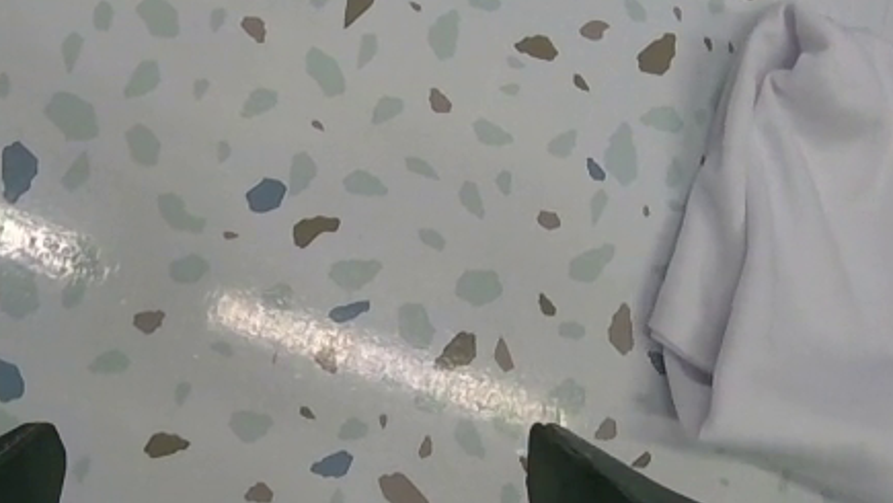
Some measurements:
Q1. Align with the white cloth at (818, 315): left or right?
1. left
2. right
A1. 2

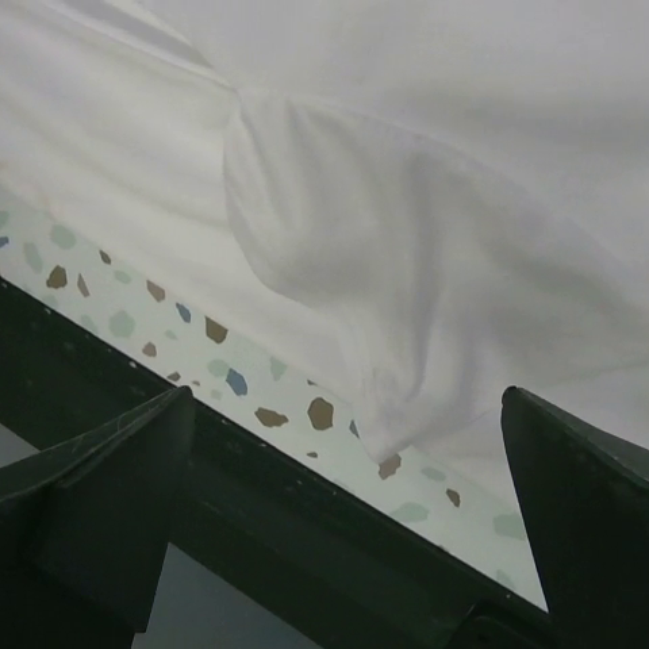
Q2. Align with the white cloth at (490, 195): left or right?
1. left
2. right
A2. 2

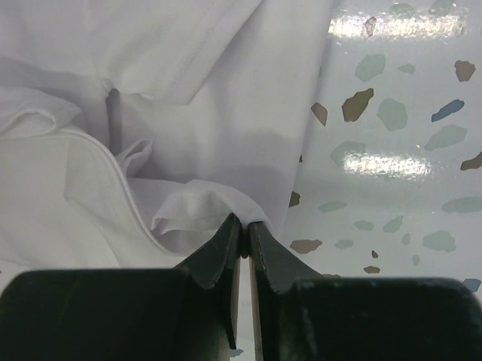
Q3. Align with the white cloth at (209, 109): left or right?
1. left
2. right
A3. 1

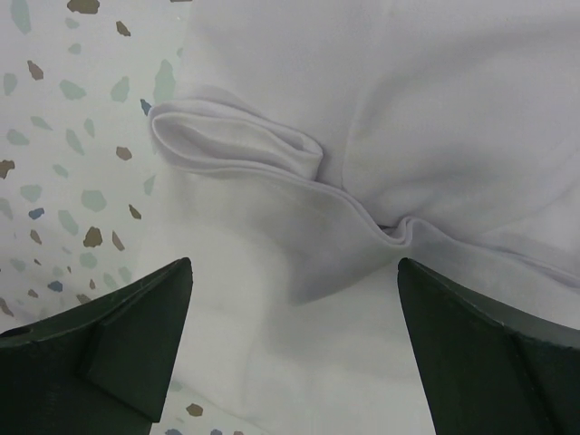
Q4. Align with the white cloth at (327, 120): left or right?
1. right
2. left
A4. 1

